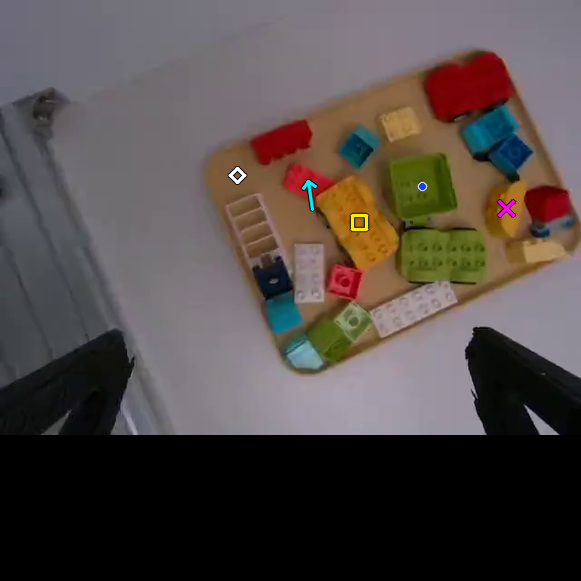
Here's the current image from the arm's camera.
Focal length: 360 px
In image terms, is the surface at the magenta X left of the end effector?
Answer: No.
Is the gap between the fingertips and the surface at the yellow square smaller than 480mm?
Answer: Yes.
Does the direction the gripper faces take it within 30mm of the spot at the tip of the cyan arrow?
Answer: No.
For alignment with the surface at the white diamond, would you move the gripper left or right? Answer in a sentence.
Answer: For alignment with the surface at the white diamond, the direction of travel is left.
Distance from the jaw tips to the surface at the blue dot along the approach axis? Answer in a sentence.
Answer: Measured along the approach axis, the fingertips are short of the surface at the blue dot by 297mm.
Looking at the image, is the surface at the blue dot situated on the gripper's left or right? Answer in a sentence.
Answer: Relative to the end effector, the surface at the blue dot falls on the right.
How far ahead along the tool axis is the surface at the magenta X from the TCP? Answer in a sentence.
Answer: To be level with the surface at the magenta X, the gripper must still advance 280mm.
